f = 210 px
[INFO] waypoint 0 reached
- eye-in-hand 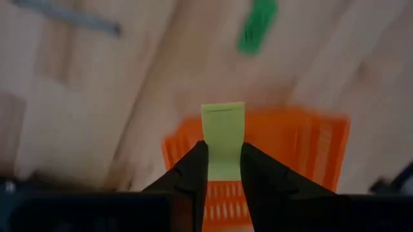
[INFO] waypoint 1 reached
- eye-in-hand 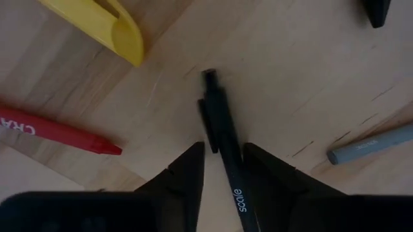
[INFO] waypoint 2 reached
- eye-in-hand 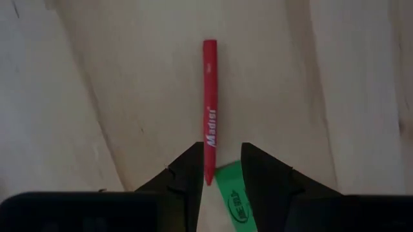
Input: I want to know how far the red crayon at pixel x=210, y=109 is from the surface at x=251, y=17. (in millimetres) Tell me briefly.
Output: About 60 millimetres.
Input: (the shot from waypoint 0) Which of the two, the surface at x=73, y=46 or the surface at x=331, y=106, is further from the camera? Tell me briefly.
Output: I'd go with the surface at x=331, y=106.
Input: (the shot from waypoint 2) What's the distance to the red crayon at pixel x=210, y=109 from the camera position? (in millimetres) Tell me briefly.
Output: That's 127 millimetres.
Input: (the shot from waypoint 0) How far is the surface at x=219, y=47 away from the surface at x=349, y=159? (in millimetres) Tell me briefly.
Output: approx 217 millimetres
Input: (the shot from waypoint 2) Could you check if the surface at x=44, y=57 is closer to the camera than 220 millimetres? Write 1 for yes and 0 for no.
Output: 1
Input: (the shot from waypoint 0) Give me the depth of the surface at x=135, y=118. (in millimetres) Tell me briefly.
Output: I'd estimate 216 millimetres.
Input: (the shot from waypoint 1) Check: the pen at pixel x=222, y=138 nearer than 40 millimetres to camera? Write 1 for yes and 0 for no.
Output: 0
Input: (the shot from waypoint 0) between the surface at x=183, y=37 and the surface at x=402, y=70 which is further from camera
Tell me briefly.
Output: The surface at x=402, y=70 is the farther one.
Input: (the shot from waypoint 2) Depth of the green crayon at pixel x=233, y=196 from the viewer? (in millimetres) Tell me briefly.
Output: About 140 millimetres.
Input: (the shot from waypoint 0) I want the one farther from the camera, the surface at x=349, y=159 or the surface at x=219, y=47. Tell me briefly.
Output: That's the surface at x=349, y=159.
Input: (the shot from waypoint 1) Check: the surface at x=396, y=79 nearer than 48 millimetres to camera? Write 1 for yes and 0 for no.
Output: 0
